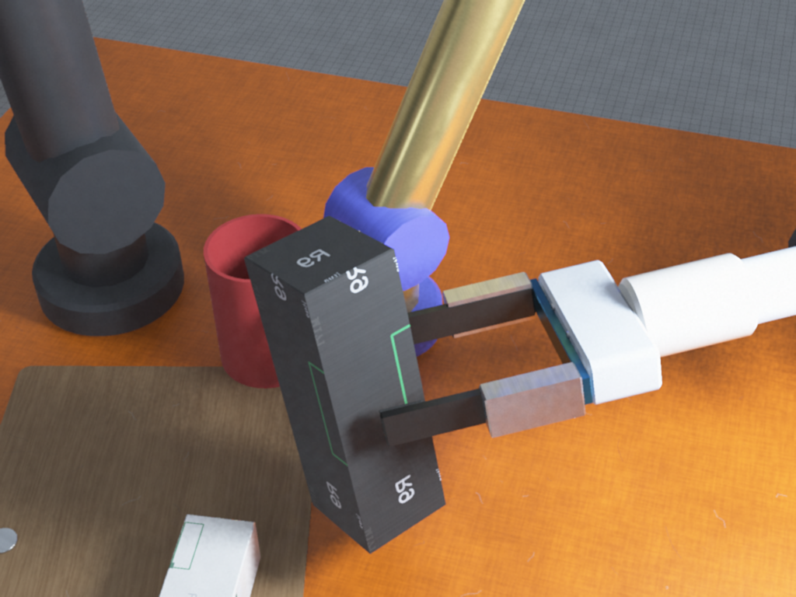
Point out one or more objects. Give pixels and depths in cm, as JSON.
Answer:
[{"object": "box", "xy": [347, 376], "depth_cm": 69.6}]

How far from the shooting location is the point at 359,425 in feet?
2.348

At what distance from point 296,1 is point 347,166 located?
5.474 ft

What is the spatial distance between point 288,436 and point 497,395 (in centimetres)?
25.4

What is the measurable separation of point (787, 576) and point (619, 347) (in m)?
0.228

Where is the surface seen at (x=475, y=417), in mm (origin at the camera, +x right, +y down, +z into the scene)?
(46, 71, 707)

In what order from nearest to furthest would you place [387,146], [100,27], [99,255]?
[387,146]
[99,255]
[100,27]

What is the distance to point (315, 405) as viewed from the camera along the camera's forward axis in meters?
0.720

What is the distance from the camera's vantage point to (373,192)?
2.895 feet

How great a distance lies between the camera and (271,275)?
0.684 m

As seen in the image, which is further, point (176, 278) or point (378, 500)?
point (176, 278)

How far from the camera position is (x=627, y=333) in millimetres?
717

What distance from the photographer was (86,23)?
842mm

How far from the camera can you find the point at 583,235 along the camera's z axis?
1066 mm

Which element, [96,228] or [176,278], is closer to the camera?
[96,228]

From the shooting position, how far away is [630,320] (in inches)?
28.66

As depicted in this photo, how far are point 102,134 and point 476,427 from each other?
356mm

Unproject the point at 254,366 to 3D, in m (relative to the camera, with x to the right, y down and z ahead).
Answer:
(-0.111, 0.052, 0.917)
